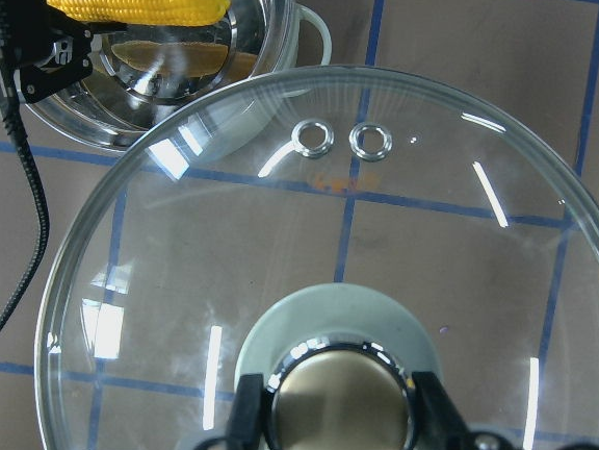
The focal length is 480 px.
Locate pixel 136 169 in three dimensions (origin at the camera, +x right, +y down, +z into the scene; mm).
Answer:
(-75, -26, 223)

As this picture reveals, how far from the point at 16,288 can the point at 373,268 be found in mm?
382

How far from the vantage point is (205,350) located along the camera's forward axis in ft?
0.77

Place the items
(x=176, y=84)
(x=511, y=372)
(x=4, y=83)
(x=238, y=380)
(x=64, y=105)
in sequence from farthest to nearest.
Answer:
1. (x=176, y=84)
2. (x=511, y=372)
3. (x=64, y=105)
4. (x=4, y=83)
5. (x=238, y=380)

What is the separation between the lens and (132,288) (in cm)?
23.3

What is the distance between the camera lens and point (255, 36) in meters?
0.45

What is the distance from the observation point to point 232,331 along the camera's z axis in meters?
0.24

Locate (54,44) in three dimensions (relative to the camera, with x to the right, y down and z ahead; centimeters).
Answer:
(-15.6, -11.5, 30.6)

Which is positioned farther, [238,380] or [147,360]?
[147,360]

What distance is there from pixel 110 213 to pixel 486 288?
0.38 meters

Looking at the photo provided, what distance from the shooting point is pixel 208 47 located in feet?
1.51

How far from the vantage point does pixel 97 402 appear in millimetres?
222

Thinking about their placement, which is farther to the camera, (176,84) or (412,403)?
(176,84)

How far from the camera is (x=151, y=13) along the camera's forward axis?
0.39 metres

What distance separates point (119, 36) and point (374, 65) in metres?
0.26

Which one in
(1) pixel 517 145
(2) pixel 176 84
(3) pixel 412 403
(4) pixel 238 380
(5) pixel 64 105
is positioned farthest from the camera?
(2) pixel 176 84

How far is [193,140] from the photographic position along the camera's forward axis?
0.23m

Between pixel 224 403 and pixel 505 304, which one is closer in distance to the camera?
pixel 224 403

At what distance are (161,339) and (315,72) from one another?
0.14 metres

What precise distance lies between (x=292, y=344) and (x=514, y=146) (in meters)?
0.14

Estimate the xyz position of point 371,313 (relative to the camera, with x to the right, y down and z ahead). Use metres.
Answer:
(0.025, 0.030, 0.166)

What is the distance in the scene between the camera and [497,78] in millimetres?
500

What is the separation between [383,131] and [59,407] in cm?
19.4
